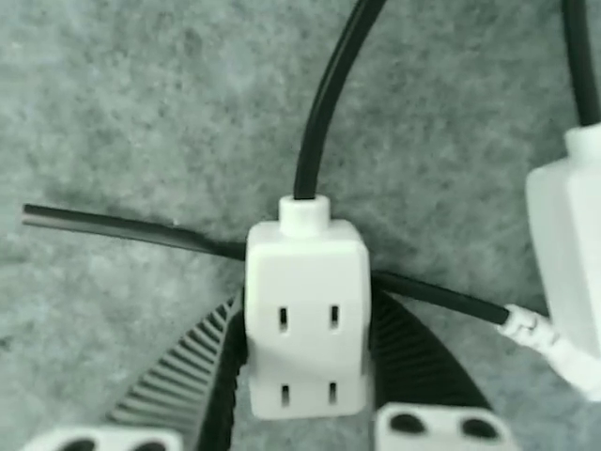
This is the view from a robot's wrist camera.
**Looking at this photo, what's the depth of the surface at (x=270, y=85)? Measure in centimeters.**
about 9.9 cm

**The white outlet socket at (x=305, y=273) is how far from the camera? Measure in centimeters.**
about 9.2 cm

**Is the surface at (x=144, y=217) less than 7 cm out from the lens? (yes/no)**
no

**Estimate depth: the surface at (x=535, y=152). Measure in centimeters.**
about 10.8 cm

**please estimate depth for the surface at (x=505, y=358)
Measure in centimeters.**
about 13.2 cm

